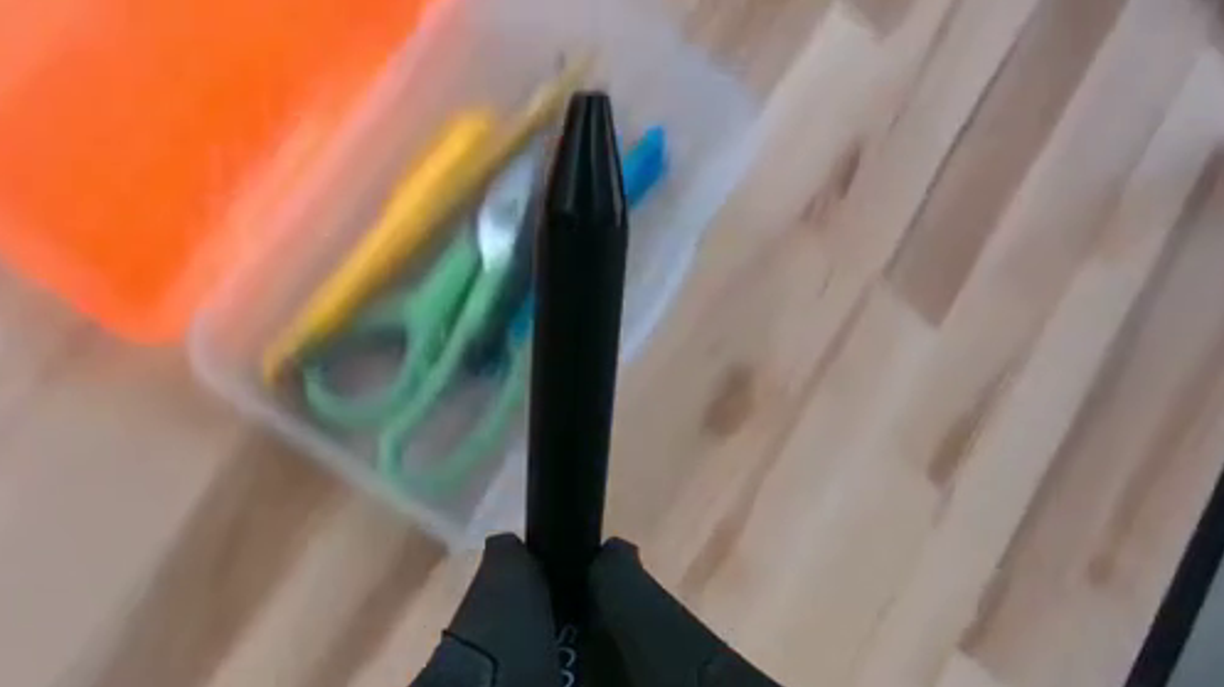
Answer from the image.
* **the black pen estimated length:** 5.7 centimeters
